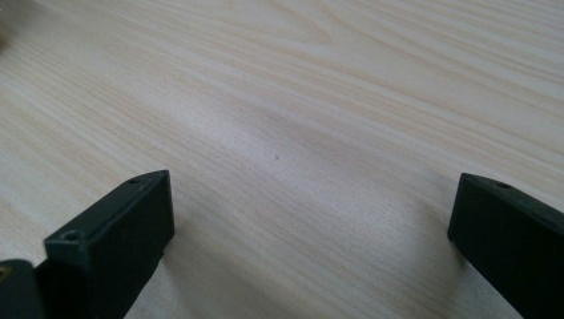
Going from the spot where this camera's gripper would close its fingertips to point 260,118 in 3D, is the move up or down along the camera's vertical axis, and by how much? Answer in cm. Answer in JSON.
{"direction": "up", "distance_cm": 2.3}

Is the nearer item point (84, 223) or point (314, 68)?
point (84, 223)

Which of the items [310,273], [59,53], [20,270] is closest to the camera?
[20,270]

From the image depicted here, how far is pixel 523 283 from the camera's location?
0.204 ft

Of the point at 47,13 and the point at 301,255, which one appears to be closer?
the point at 301,255

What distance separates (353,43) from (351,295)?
0.11m

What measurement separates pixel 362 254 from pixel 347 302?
1.6cm

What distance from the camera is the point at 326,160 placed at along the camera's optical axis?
0.11m

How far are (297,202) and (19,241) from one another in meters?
0.10

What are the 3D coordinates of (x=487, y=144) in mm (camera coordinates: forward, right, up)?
(114, 82, 6)

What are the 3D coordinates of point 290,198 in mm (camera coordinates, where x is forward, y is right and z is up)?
(104, 3, -14)

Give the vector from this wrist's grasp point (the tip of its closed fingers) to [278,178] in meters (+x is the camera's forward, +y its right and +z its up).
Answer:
(-0.004, -0.010, -0.001)

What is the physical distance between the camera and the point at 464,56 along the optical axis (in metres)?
0.13

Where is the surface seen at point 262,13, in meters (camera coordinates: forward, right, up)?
(0.147, -0.010, 0.074)

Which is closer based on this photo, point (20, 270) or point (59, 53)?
point (20, 270)

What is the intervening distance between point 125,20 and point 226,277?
5.35 inches

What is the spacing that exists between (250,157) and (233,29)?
0.234 ft

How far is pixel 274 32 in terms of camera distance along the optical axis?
0.14 m

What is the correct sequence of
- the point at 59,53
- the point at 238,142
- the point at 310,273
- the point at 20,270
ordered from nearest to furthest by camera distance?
1. the point at 20,270
2. the point at 310,273
3. the point at 238,142
4. the point at 59,53

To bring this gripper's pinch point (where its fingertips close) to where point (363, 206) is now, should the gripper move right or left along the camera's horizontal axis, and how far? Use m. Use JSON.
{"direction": "right", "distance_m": 0.021}

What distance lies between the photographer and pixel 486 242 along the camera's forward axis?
72mm

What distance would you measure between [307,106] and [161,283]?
8.5 centimetres

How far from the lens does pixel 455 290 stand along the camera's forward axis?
9.1 centimetres

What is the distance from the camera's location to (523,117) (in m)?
0.12

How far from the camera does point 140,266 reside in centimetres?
6.7

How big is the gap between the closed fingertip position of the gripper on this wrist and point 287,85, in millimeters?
42

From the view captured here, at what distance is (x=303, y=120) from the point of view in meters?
0.12
